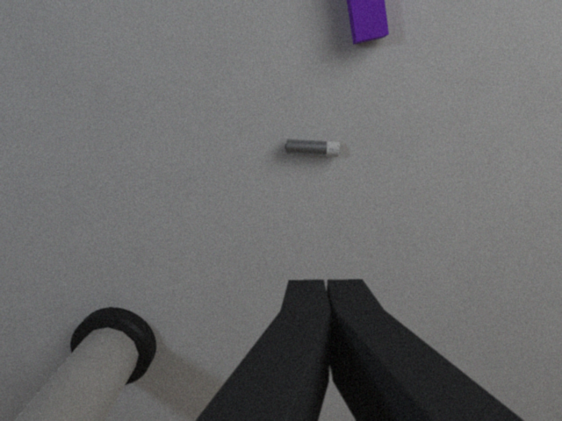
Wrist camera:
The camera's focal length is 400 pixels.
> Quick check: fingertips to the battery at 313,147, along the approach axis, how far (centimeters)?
28.0 centimeters
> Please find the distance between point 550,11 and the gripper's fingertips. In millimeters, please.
384 millimeters
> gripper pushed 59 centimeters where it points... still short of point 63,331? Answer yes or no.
no
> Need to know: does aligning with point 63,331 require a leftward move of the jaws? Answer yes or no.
yes
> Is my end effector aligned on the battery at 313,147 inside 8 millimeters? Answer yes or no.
no
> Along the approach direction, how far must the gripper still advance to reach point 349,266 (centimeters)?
29.4 centimeters
